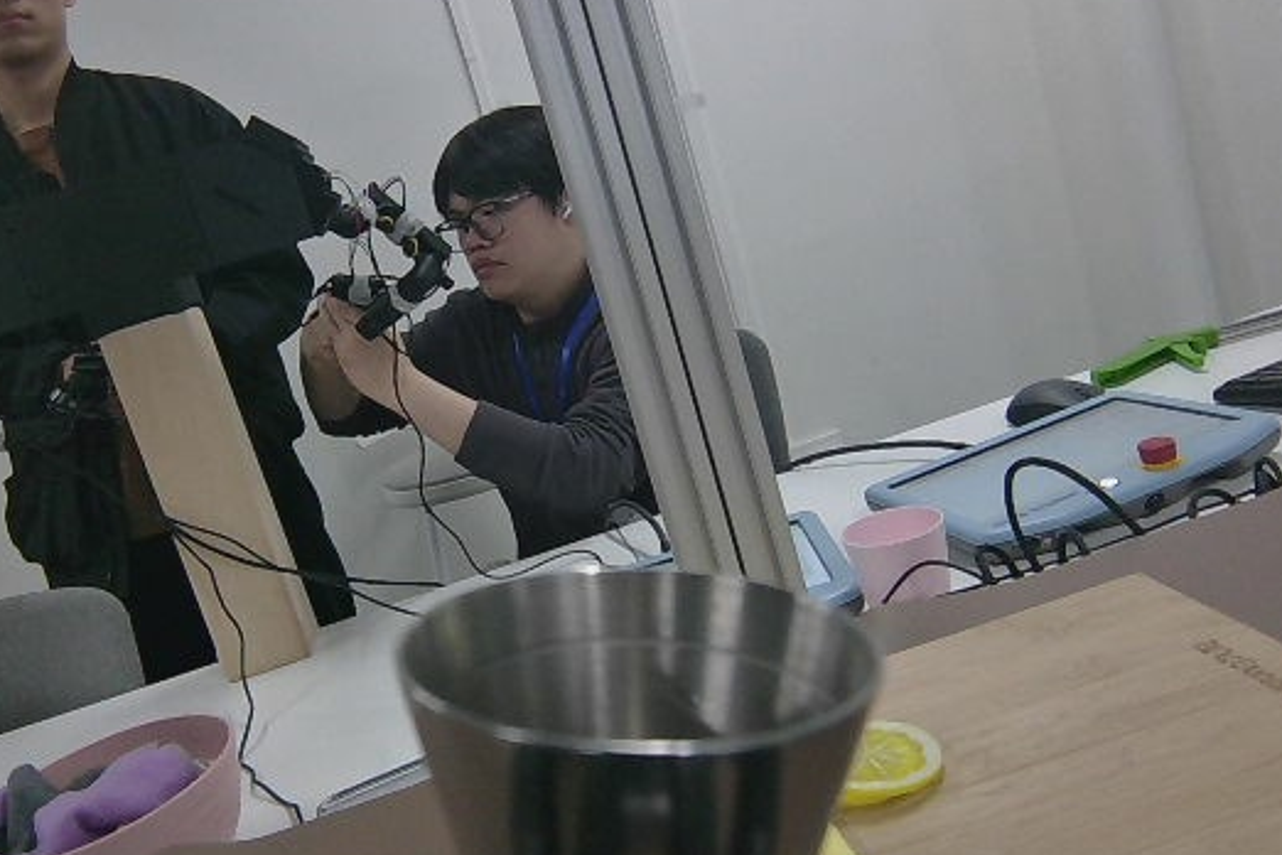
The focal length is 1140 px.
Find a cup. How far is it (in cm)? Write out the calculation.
Location: (890, 539)
Edges: (854, 563), (945, 545)
Apparent size = sqrt((945 - 854)^2 + (563 - 545)^2) = 93 px
Actual size: about 6.6 cm
Depth = focal length * actual size / apparent size = 1140 * 6.6 / 93 = 80.9 cm
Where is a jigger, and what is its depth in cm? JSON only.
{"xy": [622, 777], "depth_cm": 15.4}
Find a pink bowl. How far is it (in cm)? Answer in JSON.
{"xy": [202, 814], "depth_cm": 76.2}
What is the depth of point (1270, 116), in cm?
214.2
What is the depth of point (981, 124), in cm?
258.2
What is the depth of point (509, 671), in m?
0.248
